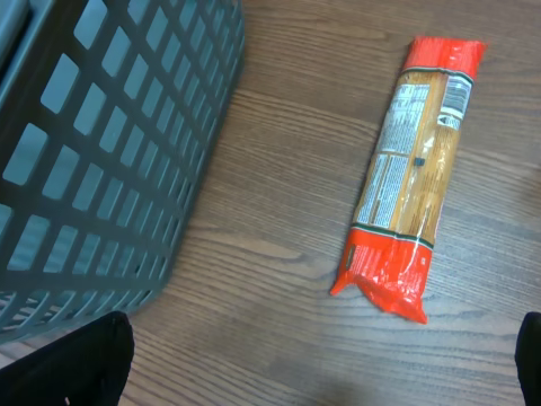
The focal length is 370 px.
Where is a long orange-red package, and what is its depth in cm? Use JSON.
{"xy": [392, 232], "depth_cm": 33.3}
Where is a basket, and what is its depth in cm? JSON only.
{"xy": [97, 79], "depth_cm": 18.4}
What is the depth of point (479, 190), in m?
0.377
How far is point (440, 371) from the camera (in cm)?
33.2
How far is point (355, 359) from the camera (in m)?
0.339
